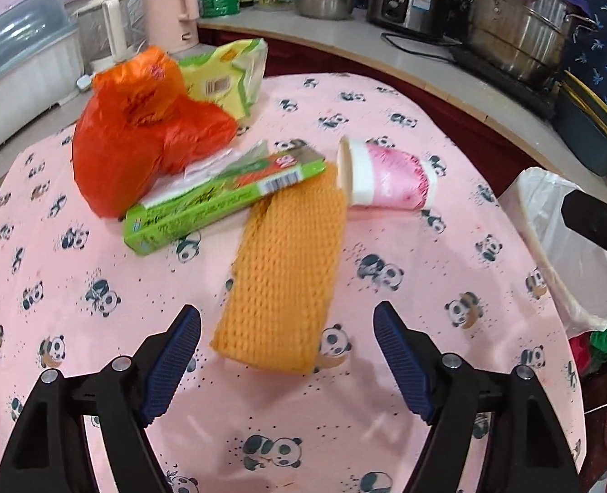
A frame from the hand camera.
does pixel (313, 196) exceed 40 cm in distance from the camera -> no
